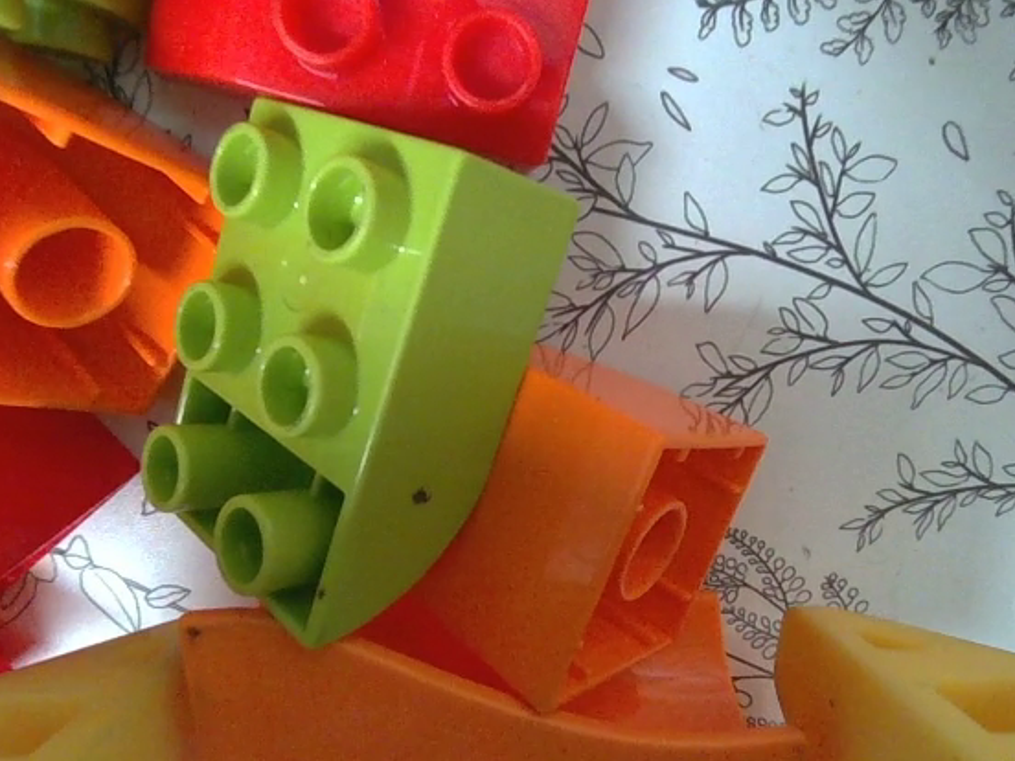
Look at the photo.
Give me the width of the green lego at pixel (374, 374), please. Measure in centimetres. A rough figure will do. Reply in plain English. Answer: The physical width of the green lego at pixel (374, 374) comes out to 3 cm.
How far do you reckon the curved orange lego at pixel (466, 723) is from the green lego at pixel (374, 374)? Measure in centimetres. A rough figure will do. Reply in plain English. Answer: A straight line from the curved orange lego at pixel (466, 723) to the green lego at pixel (374, 374) would be 4 cm long.
